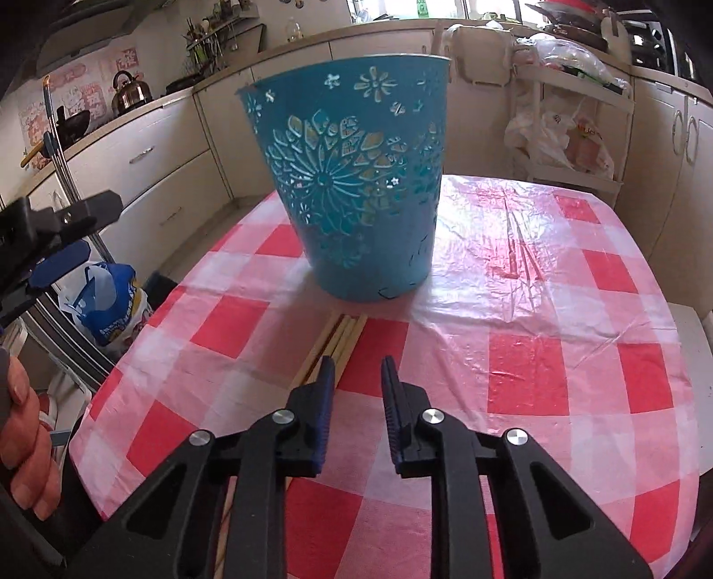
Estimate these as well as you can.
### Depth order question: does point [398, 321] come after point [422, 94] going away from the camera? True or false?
true

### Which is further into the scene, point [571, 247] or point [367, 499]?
point [571, 247]

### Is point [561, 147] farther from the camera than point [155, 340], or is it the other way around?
point [561, 147]

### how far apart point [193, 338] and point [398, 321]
~16.5 cm

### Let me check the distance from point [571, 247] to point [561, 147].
~60.1 cm

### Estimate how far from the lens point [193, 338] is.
~19.6 cm

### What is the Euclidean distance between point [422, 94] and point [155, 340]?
~27.2 cm

